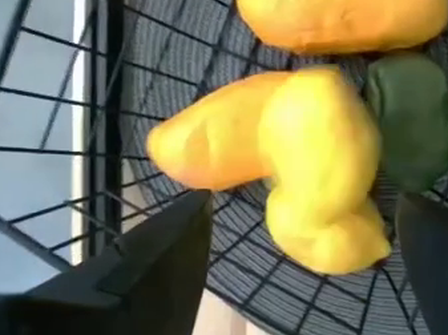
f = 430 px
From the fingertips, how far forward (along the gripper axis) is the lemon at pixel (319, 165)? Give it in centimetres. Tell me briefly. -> Roughly 7.4 centimetres.
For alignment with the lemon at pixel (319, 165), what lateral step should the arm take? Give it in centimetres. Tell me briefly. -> Around 0.9 centimetres to the right.
